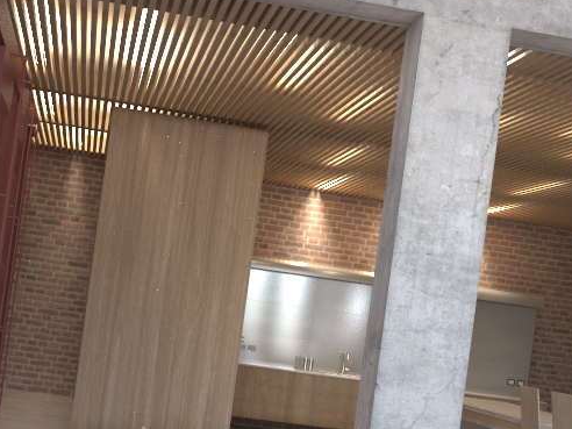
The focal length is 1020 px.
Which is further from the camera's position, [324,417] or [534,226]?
[534,226]

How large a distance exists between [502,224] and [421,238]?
881 cm

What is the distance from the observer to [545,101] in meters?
7.70

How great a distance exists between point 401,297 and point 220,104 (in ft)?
12.5

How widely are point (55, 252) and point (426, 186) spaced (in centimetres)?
821

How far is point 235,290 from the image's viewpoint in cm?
959

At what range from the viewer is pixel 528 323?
13.9 metres

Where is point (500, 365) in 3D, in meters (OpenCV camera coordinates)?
(2.88, 2.04, 13.80)

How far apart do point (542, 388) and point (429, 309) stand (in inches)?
359

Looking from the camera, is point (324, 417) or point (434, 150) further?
point (324, 417)

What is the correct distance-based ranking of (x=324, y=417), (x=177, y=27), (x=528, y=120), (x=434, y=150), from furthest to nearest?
1. (x=324, y=417)
2. (x=528, y=120)
3. (x=177, y=27)
4. (x=434, y=150)

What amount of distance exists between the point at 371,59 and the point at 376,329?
214 cm

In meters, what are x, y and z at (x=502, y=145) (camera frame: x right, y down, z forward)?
(1.95, -0.61, 9.45)

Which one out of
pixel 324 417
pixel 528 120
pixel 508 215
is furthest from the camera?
pixel 508 215

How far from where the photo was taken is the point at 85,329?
30.5 feet

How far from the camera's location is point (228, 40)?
7.06 metres

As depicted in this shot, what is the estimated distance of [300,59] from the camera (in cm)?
747

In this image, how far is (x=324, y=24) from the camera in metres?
6.47

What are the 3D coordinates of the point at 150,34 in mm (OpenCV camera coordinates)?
(-1059, -1397, 8038)

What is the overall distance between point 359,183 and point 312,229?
4.55 feet

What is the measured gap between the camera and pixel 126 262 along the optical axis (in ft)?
30.9

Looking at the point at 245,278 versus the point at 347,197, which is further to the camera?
the point at 347,197

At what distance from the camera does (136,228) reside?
31.0ft
